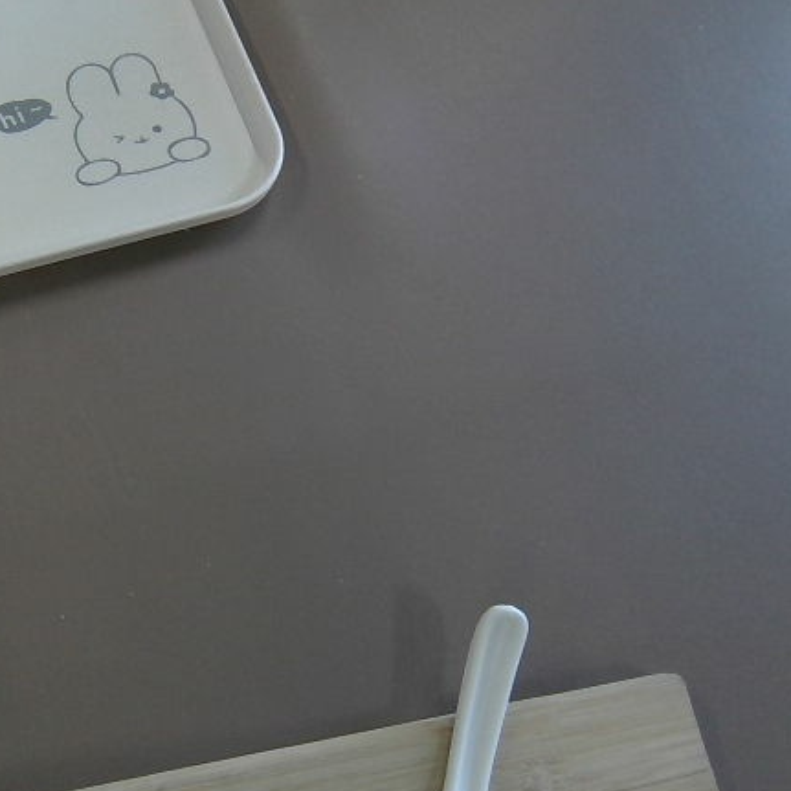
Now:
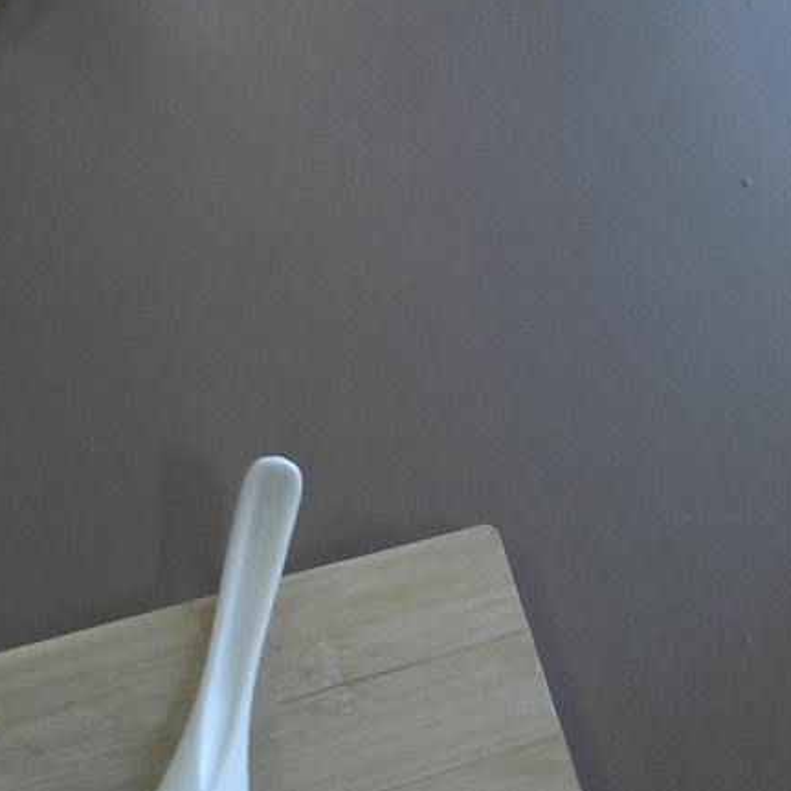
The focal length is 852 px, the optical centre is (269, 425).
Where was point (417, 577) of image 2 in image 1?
[617, 715]
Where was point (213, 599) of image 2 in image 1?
[448, 720]
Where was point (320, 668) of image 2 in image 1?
[537, 788]
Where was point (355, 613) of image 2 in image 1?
[566, 743]
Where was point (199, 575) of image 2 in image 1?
[426, 695]
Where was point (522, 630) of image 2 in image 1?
[705, 769]
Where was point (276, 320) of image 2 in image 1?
[491, 483]
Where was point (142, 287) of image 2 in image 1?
[382, 450]
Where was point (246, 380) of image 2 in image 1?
[467, 534]
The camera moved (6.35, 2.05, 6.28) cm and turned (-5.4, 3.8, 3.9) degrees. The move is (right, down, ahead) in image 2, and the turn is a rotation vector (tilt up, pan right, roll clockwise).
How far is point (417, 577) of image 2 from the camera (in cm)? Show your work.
Match in image 1: (617, 715)
Lens distortion: small
Without the rotation = (617, 715) rotated by (5.4, -3.8, -3.9) degrees = (560, 601)
Disparity in x = 560 - 417 = 143 px
Pixels from centre = 560 - 269 = 291 px
Depth = (focal length * move right - pixels from centre * move ahead) / disparity = (852 * 6.35 - 291 * 6.28) / 143 = (5410.2 - 1827.48) / 143 = 3582.72 / 143 = 25.1 cm
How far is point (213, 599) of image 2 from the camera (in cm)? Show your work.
Match in image 1: (448, 720)
Lens distortion: small
Without the rotation = (448, 720) rotated by (5.4, -3.8, -3.9) degrees = (402, 619)
Disparity in x = 402 - 213 = 189 px
Pixels from centre = 402 - 269 = 133 px
Depth = (focal length * move right - pixels from centre * move ahead) / disparity = (852 * 6.35 - 133 * 6.28) / 189 = (5410.2 - 835.24) / 189 = 4574.96 / 189 = 24.2 cm
